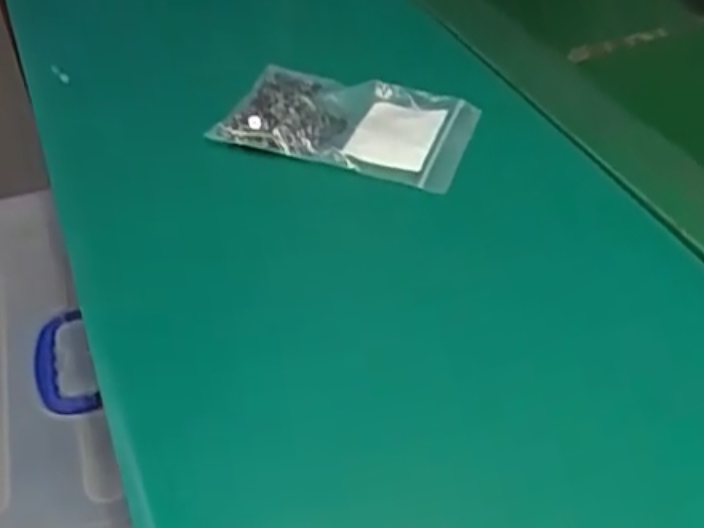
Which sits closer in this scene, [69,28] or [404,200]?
[404,200]

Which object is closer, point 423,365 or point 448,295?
point 448,295

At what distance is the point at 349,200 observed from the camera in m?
0.586

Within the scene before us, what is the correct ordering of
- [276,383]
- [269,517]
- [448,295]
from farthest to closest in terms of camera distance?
[269,517]
[276,383]
[448,295]

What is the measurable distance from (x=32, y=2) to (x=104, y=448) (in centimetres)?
43.4

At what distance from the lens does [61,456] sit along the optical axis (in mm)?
839

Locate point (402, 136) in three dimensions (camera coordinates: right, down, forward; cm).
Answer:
(3.1, -7.9, 55.3)

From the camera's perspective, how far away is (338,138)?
55.4 cm

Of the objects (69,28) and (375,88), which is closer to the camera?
(375,88)

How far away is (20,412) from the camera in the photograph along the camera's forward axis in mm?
891

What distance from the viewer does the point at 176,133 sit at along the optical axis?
877 mm

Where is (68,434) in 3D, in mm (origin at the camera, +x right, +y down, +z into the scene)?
(-269, 161, 853)

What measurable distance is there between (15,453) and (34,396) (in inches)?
2.51

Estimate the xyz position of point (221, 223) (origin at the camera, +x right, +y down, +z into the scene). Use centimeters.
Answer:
(-13.5, -4.2, 92.9)

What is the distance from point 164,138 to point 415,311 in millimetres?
345

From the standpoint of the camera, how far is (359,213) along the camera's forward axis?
0.599 meters

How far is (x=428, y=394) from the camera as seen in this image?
73.8 cm

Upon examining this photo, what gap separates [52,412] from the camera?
883mm

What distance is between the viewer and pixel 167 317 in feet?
3.419

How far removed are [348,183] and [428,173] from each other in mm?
57

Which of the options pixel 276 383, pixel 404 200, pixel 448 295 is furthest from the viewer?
pixel 276 383

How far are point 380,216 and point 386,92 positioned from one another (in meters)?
0.082

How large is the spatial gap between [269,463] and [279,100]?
1.542ft
